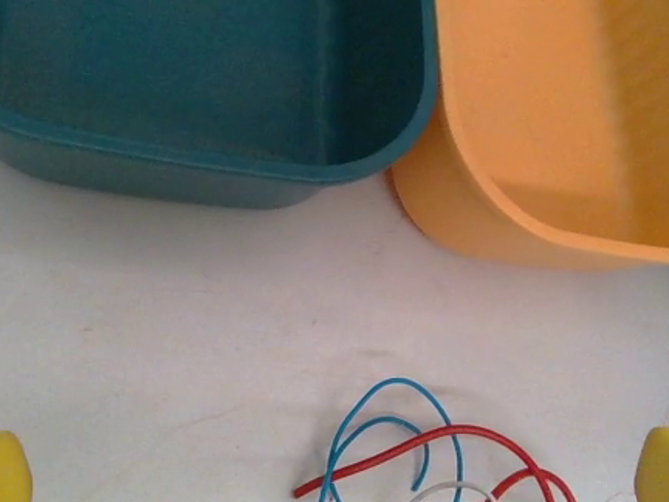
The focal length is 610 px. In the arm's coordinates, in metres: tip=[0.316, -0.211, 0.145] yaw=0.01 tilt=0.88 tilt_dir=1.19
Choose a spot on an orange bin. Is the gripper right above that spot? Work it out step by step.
Orange bin: at (587, 143)
Where the gripper would land: (175, 457)
Gap right in the picture ≈ 0.202 m
Gap up in the picture ≈ 0.152 m
Picture right, in the arm's axes = (cos(yaw), sin(yaw)) = (cos(0.01), sin(0.01)) = (1.000, 0.010)
Picture up, in the arm's axes = (-sin(yaw), cos(yaw)) = (-0.010, 1.000)
Move = gap right * picture right + gap up * picture up = 0.202 * (1.000, 0.010) + 0.152 * (-0.010, 1.000) = (0.200, 0.154) m
Target = tip + move = (0.316, -0.211) + (0.200, 0.154) = (0.516, -0.057) m
Distance to move = sqrt(0.200^2 + 0.154^2) = 0.252 m
Lined up (within 0.02 m)? 0.252 >= 0.02, so no
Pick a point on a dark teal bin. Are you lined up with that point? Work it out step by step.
Dark teal bin: at (191, 33)
Where the gripper would land: (175, 457)
Gap right in the picture ≈ -0.006 m (measured in the arm's xy plane; from this camera angle, the point appears right of the landing spot)
Gap up in the picture ≈ 0.163 m
Picture right, in the arm's axes = (cos(yaw), sin(yaw)) = (cos(0.01), sin(0.01)) = (1.000, 0.010)
Picture up, in the arm's axes = (-sin(yaw), cos(yaw)) = (-0.010, 1.000)
Move = gap right * picture right + gap up * picture up = -0.006 * (1.000, 0.010) + 0.163 * (-0.010, 1.000) = (-0.008, 0.163) m
Target = tip + move = (0.316, -0.211) + (-0.008, 0.163) = (0.308, -0.048) m
Distance to move = sqrt((-0.008)^2 + 0.163^2) = 0.163 m
Lined up (within 0.02 m)? 0.163 >= 0.02, so no
